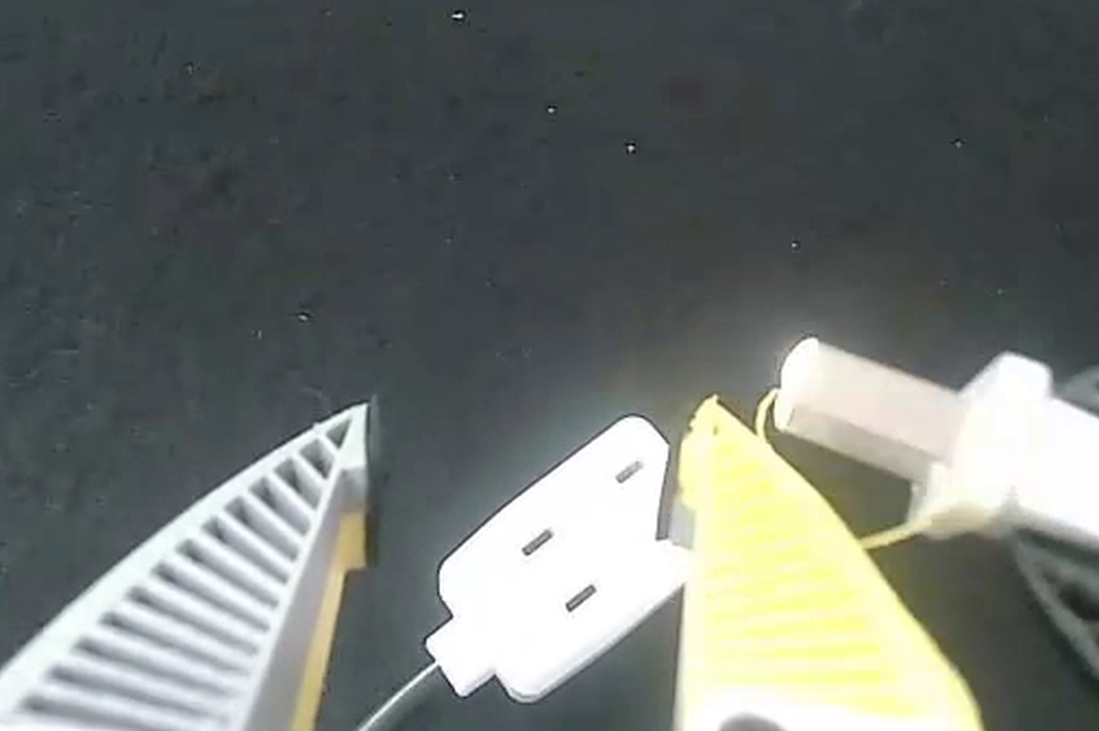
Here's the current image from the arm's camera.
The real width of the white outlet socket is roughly 29 millimetres.
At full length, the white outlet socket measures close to 49 millimetres.
